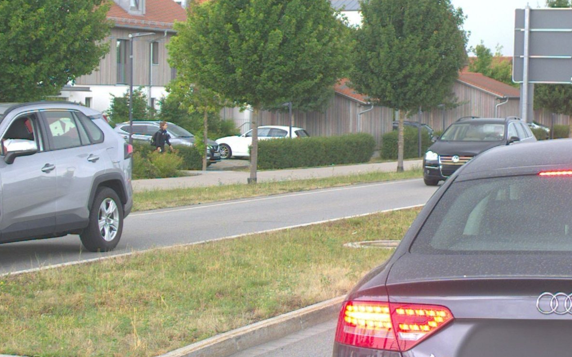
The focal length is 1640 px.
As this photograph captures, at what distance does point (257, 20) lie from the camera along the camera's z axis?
40.1 metres

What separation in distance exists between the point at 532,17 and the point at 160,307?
5165 centimetres

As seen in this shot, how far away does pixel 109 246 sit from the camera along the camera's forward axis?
17.9m

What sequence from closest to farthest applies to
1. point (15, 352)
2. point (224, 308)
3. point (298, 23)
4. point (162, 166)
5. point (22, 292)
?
1. point (15, 352)
2. point (224, 308)
3. point (22, 292)
4. point (298, 23)
5. point (162, 166)

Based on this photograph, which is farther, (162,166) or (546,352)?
(162,166)

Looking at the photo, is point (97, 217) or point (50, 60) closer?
point (97, 217)

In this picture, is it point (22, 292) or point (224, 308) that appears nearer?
point (224, 308)

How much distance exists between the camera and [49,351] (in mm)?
9866

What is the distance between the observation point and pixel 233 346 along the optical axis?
10.3 metres

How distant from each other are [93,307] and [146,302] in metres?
0.52

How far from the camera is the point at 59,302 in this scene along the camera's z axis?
12.1 m

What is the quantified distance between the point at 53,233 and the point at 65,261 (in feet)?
1.17

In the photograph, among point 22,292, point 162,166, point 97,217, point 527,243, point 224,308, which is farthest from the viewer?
point 162,166

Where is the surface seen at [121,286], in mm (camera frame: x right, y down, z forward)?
(-1317, 864, 13177)

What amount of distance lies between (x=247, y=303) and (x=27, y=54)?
1752 centimetres

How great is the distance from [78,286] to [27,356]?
3.68m

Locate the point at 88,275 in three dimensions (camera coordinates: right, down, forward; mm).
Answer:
(-1692, 831, 14108)

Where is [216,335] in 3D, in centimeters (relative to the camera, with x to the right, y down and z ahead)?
(-46, 102, 1073)

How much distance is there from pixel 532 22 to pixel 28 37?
36.6 metres

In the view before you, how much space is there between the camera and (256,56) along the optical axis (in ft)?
132

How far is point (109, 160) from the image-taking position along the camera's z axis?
58.2 feet

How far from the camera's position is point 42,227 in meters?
16.5

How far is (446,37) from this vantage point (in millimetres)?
51764
